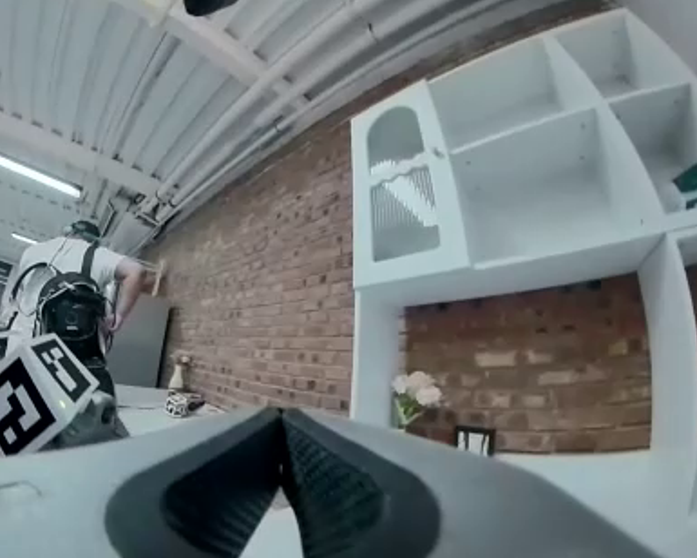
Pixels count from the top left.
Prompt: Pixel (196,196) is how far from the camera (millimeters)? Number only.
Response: 2391

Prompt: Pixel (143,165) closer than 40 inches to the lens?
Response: no

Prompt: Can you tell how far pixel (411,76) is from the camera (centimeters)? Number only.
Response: 130

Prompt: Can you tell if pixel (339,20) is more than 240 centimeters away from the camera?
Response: no

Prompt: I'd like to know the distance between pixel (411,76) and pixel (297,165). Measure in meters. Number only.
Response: 0.87

